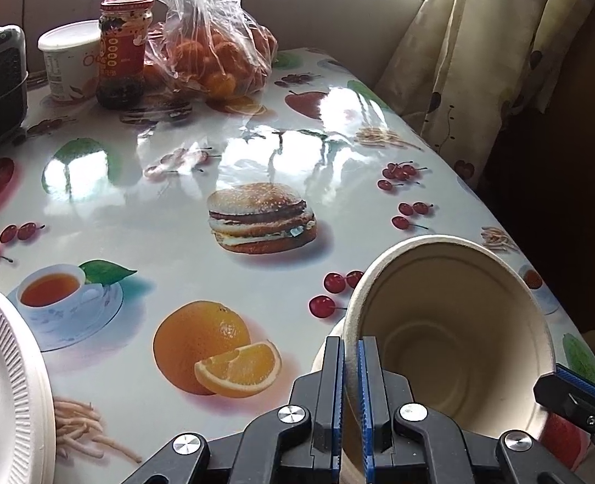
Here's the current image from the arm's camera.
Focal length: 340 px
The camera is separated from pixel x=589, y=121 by 0.633 m.
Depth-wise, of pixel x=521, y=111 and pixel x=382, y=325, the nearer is pixel x=382, y=325.
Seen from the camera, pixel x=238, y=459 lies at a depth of 0.062 m.
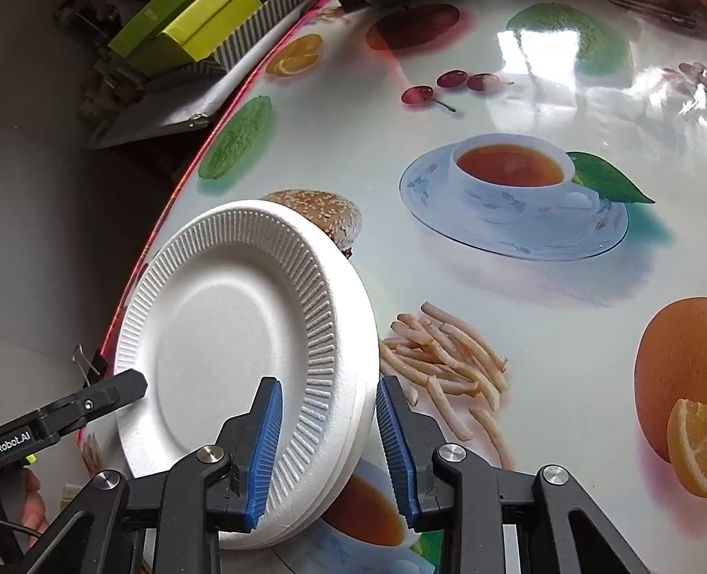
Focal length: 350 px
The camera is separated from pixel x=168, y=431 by 0.166 m.
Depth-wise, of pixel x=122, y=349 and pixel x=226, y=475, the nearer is pixel x=226, y=475.
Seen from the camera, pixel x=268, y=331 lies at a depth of 0.152 m.
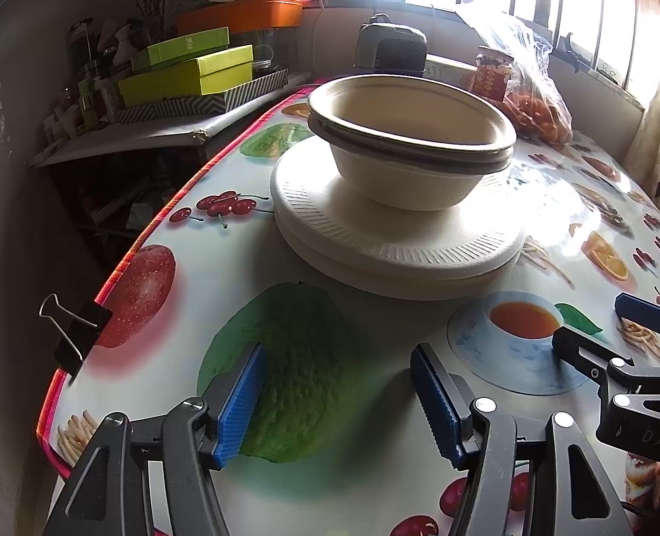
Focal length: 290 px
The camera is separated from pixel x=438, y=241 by 0.153 m.
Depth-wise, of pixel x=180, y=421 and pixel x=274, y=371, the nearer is pixel x=180, y=421.
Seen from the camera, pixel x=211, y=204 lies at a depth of 0.204 m.
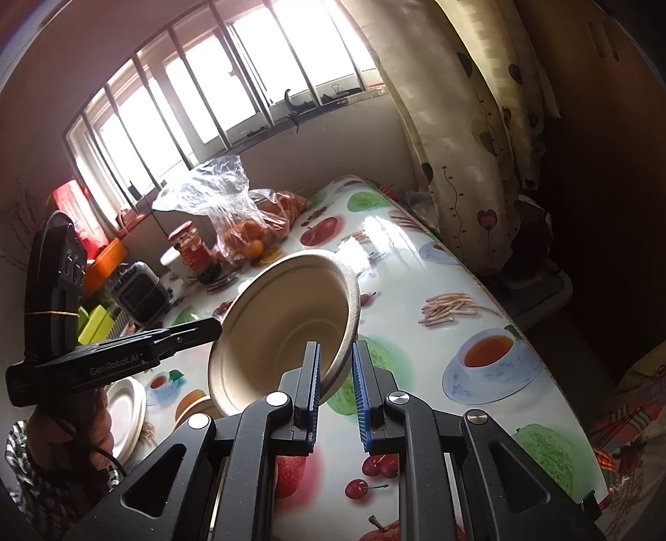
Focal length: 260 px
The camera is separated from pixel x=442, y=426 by 0.067 m.
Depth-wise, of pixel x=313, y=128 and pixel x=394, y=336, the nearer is pixel x=394, y=336.
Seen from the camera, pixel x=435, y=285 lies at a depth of 0.269 m.
